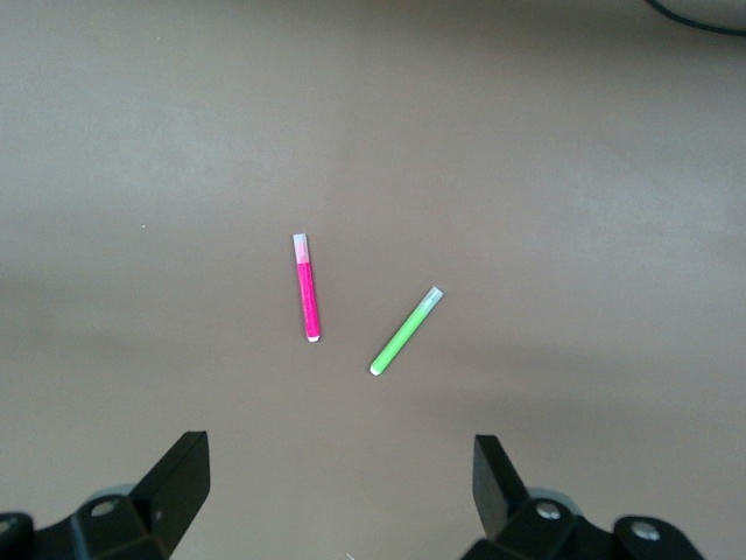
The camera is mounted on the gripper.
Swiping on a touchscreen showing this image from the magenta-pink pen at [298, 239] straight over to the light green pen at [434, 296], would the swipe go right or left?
Right
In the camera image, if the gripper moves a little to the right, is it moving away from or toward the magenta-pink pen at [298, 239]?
Away from
